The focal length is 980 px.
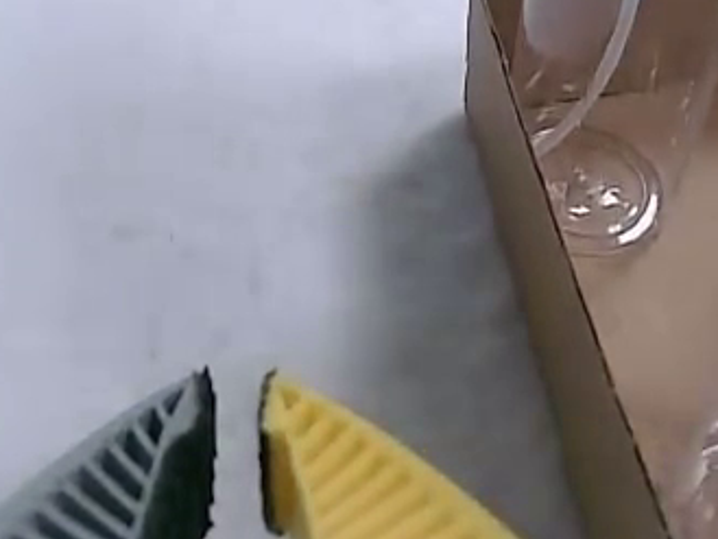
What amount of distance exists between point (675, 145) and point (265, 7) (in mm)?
132

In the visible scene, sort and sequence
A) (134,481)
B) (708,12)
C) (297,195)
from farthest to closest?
(297,195), (708,12), (134,481)

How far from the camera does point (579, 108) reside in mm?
200

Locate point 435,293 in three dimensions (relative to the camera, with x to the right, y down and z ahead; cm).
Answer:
(1.7, 0.5, 22.8)

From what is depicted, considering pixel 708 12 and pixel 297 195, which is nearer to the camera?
pixel 708 12

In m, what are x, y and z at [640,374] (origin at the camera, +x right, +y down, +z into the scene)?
(0.058, 0.022, 0.212)

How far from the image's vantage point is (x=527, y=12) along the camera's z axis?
192 millimetres

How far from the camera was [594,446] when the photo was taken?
174mm

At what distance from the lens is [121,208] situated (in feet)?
0.814

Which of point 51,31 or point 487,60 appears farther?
point 51,31

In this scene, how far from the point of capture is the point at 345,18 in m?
0.282

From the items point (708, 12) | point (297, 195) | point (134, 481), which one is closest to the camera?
point (134, 481)

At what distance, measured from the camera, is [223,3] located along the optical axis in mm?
290

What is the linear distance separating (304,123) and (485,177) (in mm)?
52

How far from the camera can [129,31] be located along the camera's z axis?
11.27 inches

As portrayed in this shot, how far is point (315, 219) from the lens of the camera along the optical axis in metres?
0.242

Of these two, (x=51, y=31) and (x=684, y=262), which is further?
(x=51, y=31)

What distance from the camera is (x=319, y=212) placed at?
0.243 meters

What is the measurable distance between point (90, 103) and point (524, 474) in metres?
0.154

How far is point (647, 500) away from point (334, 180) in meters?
0.125

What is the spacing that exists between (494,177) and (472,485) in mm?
70

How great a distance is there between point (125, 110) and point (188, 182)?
0.034 m

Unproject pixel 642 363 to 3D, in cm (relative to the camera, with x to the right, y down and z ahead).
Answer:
(5.9, 1.9, 21.4)
